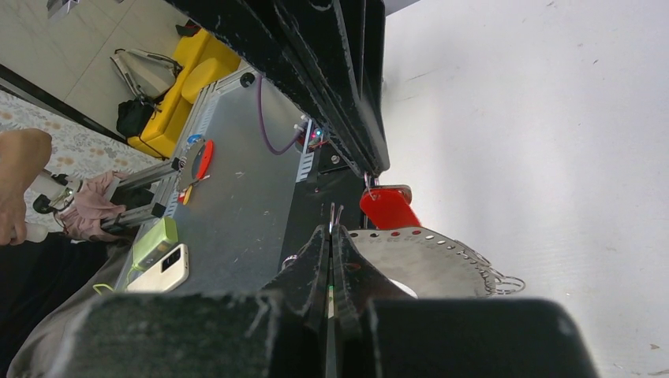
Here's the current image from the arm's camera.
Q1. Measured lengthwise in real life, which is shorter, the red key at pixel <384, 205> or the green box at pixel <156, 243>?
Options: the red key | the green box
A1. the red key

Q2. quick depth q: does the red key need to go farther from the cam or closer to the cam to get to the white phone?
Options: farther | closer
A2. farther

Q3. To end up at the red key, should the white phone be nudged left or right?
Options: right | left
A3. right

